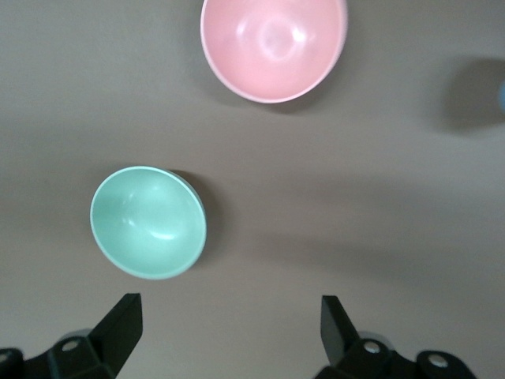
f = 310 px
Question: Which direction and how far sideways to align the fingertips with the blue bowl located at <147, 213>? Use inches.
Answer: Left 4.9 inches.

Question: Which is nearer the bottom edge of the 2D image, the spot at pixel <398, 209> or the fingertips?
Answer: The fingertips.

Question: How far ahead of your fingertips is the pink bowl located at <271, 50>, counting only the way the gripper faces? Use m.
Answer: 0.191 meters.

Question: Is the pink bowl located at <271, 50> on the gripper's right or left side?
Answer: Right.

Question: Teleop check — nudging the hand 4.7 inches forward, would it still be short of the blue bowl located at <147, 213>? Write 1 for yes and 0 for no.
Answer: 1

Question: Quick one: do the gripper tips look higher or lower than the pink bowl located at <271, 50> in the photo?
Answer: Lower.

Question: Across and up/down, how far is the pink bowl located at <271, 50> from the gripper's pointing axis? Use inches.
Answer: Right 1.2 inches; up 7.5 inches.

